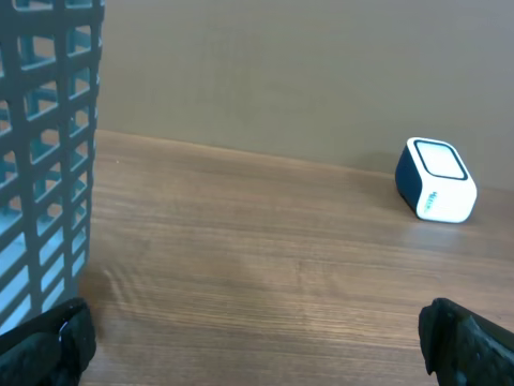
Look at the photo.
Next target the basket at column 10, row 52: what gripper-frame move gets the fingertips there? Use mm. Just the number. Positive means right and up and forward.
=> (-95, 63, 70)
